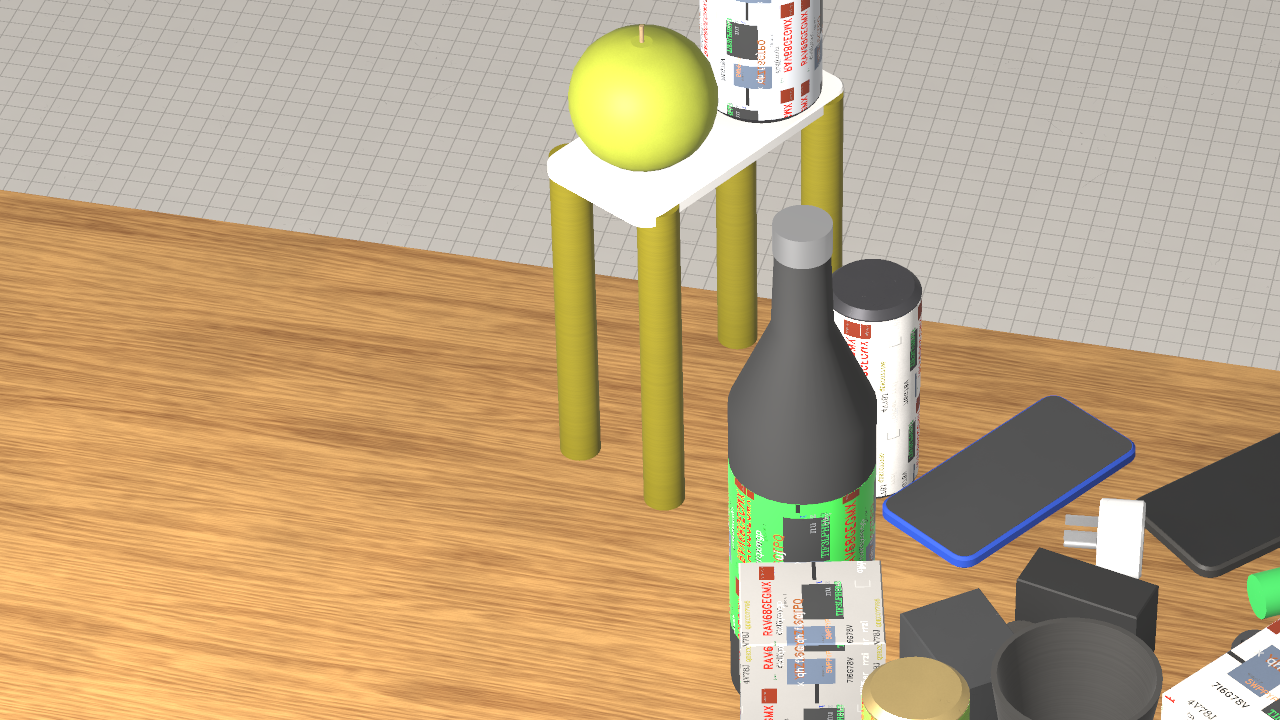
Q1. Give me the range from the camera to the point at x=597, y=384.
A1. approximately 2.71 m

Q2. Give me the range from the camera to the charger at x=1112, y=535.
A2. approximately 2.63 m

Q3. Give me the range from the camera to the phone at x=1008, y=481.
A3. approximately 2.70 m

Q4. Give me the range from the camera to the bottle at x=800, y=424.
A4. approximately 2.45 m

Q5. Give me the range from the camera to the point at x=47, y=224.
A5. approximately 2.91 m

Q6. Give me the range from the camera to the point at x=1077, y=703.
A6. approximately 2.52 m

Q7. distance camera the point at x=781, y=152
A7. approximately 4.29 m

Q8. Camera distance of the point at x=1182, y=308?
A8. approximately 4.11 m

